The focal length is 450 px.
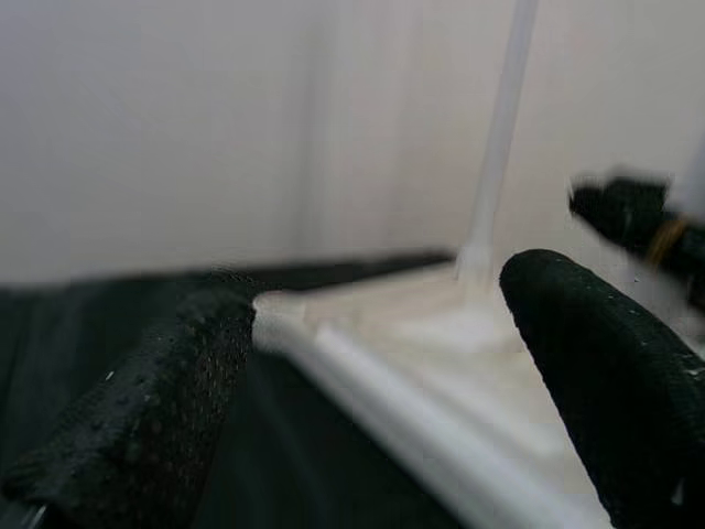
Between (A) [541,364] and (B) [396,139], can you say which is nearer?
(A) [541,364]

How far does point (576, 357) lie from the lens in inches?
3.04

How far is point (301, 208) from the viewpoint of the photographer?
0.670 metres

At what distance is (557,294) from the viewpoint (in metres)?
0.085

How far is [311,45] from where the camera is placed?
59.7 centimetres

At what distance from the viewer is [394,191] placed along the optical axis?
0.753 meters

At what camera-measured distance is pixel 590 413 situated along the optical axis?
73 mm

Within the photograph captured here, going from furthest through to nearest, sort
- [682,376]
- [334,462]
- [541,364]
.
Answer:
[334,462]
[541,364]
[682,376]

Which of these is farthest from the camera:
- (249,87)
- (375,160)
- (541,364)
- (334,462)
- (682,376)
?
(375,160)

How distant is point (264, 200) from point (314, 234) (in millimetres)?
99

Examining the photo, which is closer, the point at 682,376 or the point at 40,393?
the point at 682,376

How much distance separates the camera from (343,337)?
41.9cm

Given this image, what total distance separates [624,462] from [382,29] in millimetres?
683

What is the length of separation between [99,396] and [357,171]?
66.0cm

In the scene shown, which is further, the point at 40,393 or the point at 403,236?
the point at 403,236

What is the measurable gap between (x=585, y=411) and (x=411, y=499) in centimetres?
27.3

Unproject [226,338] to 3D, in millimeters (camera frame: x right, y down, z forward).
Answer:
(-25, 15, 86)

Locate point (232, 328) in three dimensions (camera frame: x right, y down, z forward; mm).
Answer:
(-25, 13, 90)

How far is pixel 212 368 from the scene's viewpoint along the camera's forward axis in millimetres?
78

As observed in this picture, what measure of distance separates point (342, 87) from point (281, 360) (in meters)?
0.402

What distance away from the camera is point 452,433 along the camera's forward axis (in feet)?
1.041

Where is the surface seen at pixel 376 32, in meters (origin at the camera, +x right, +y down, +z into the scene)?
(0.029, -0.329, 0.640)

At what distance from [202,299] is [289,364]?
361 millimetres
